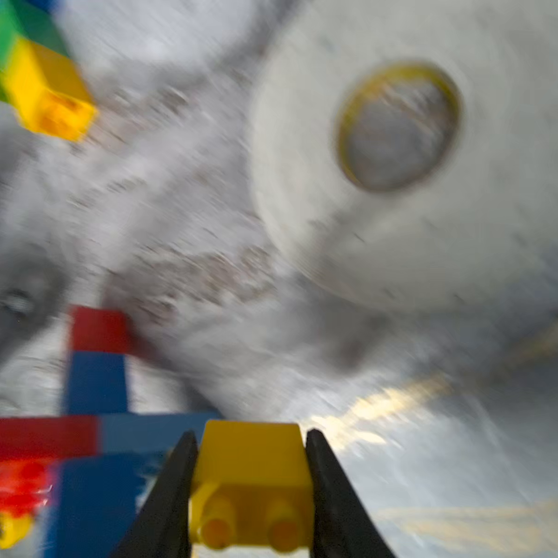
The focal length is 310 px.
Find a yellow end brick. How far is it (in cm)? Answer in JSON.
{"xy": [44, 86], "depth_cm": 18.0}
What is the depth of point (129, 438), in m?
0.14
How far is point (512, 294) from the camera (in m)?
0.11
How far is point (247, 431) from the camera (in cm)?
9.8
